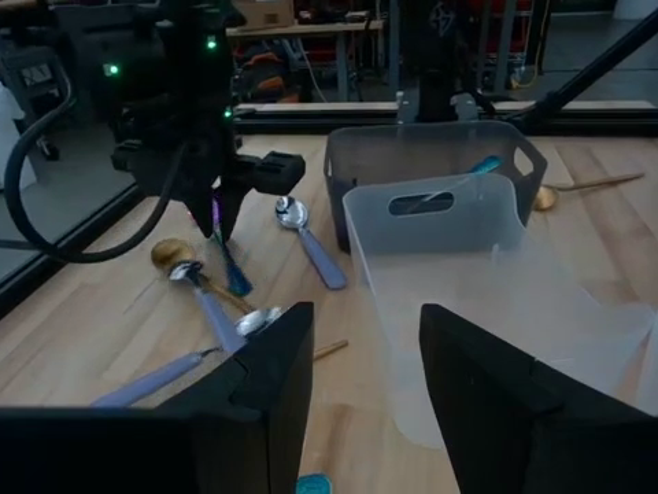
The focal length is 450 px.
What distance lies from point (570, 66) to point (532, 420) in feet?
15.03

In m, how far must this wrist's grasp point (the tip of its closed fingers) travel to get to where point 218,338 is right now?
0.25

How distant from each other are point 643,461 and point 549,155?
62.4 cm

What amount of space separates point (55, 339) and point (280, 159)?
9.26 inches

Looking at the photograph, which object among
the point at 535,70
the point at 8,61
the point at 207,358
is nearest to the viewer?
the point at 207,358

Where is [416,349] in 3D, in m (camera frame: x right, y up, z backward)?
(0.062, -0.073, -0.316)

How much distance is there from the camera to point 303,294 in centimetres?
38.1

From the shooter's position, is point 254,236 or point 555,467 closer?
point 555,467

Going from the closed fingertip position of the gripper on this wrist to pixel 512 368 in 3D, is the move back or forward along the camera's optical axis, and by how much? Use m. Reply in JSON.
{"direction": "back", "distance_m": 0.038}

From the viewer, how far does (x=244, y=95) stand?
2.69 meters

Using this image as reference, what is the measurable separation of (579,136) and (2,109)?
314.4 centimetres

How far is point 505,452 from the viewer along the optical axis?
0.07m

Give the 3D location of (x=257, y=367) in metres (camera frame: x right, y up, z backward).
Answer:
(-0.011, -0.019, -0.071)

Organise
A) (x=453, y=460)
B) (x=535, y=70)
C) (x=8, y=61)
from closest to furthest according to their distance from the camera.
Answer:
1. (x=453, y=460)
2. (x=8, y=61)
3. (x=535, y=70)

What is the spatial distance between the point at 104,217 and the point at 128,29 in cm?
26.2

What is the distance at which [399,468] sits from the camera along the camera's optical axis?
24.4 centimetres

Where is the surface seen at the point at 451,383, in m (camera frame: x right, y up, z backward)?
(0.024, -0.026, -0.085)

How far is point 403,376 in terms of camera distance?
0.25 m

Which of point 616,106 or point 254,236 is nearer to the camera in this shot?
point 254,236

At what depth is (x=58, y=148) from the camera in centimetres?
345.9

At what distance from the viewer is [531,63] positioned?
3.52 meters

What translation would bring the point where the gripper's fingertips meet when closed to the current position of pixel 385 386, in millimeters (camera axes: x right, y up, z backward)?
(26, -72, -183)

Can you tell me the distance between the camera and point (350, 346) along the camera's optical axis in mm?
325

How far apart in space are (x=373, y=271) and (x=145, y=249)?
240 mm

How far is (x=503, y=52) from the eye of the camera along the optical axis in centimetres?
319.5

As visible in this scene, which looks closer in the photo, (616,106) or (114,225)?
(114,225)

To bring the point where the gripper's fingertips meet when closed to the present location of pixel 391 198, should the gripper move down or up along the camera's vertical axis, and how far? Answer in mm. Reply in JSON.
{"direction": "up", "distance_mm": 60}
